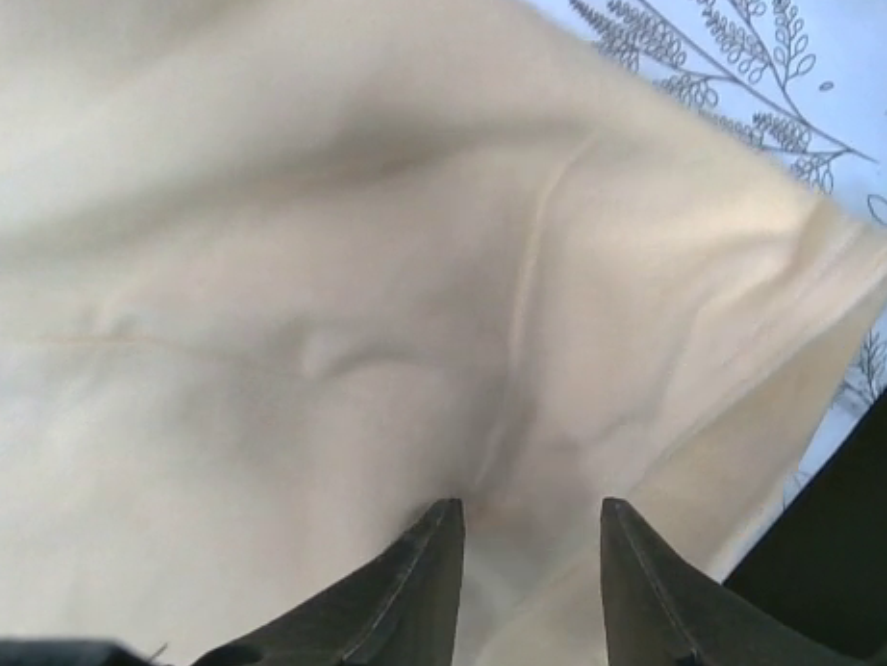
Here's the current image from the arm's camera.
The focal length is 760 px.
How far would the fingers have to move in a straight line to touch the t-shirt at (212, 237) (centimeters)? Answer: 7.9cm
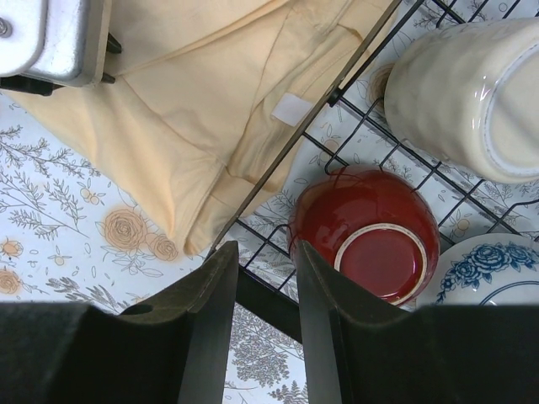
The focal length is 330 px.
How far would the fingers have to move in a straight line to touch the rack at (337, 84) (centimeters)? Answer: 11.6cm
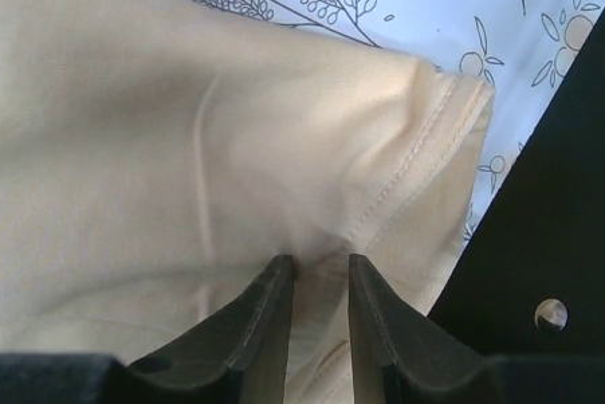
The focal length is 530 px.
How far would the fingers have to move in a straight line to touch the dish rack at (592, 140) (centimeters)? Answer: 7.8cm
